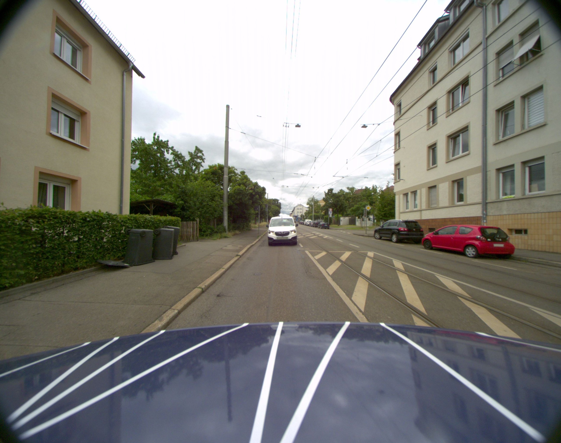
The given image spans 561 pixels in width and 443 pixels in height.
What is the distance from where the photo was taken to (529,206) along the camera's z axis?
946 cm

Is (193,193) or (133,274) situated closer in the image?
(133,274)

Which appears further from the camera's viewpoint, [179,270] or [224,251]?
[224,251]

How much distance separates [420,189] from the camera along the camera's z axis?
667 inches

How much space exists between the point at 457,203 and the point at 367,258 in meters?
10.2

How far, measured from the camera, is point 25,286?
368cm

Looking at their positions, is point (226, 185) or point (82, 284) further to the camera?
point (226, 185)

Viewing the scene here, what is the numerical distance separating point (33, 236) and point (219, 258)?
193 inches

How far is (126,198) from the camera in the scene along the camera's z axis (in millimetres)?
9410

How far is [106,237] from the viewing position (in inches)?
206

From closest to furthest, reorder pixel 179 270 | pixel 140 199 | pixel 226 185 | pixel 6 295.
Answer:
pixel 6 295 → pixel 179 270 → pixel 140 199 → pixel 226 185

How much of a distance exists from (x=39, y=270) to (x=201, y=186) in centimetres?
1071

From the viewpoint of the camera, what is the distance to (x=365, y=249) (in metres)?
11.5

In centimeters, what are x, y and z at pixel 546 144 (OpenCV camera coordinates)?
(1197, -357, 890)

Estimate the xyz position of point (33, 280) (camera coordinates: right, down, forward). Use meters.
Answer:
(-4.80, 1.10, 3.81)

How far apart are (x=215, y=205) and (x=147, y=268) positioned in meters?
9.06

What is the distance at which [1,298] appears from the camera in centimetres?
345

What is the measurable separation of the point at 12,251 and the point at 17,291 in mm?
751

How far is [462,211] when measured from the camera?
12992 mm

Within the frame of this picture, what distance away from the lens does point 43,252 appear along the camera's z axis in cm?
402

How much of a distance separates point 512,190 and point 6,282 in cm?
1971

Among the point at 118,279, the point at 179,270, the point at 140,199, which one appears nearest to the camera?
the point at 118,279

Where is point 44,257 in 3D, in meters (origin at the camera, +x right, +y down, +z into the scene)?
(-4.66, 0.67, 3.87)
